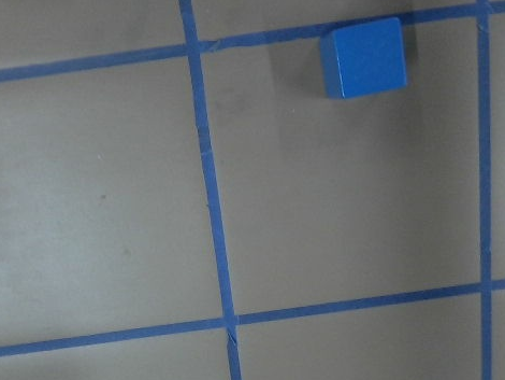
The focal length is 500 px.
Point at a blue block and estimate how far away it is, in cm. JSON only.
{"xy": [363, 59], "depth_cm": 36.2}
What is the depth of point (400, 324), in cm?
46.6
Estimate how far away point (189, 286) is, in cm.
45.2
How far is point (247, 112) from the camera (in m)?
0.418
